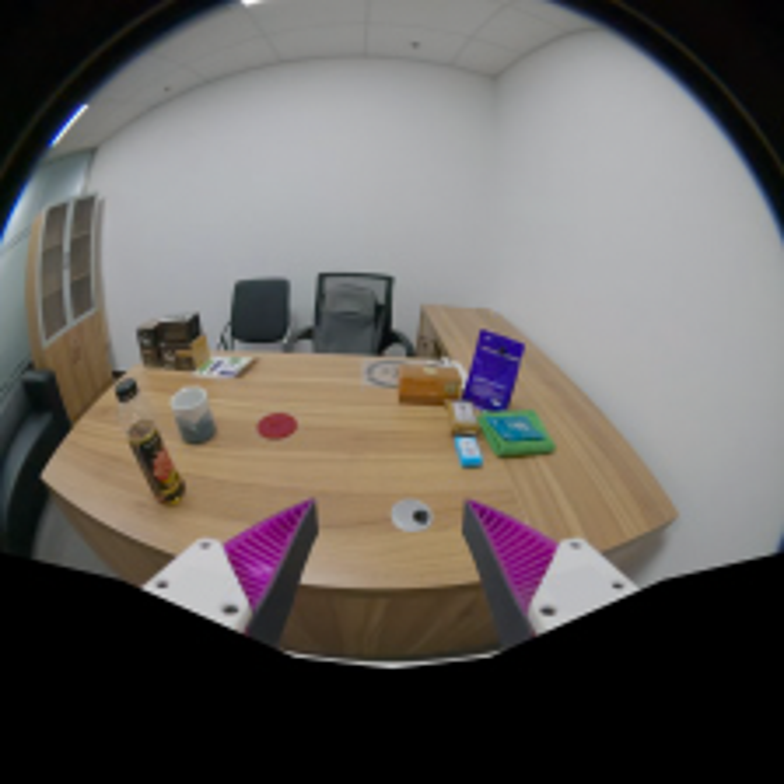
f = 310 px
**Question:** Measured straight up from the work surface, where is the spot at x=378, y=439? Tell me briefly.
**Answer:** It's 0.0in up.

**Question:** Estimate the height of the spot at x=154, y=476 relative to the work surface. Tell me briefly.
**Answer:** Its height is 2.8in.

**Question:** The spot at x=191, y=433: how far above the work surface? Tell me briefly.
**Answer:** It's 1.2in up.

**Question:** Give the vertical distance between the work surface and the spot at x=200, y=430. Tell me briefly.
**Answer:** It's 1.2in up.

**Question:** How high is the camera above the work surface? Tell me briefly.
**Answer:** The camera is at 16.2in.

